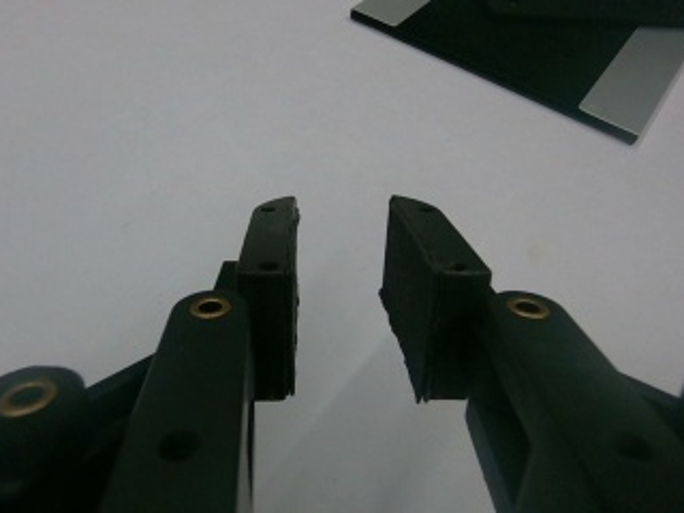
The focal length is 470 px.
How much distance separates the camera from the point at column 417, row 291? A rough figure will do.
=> 89 millimeters
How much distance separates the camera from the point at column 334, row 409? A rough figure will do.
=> 134 millimeters
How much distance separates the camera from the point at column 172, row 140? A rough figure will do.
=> 194 millimeters
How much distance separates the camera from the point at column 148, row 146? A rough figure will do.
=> 190 millimeters
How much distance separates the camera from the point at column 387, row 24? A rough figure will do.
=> 254 millimeters
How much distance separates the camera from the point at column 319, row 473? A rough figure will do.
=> 124 millimeters
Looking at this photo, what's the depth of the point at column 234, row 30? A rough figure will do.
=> 246 millimeters
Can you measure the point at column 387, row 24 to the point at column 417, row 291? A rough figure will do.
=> 212 millimeters
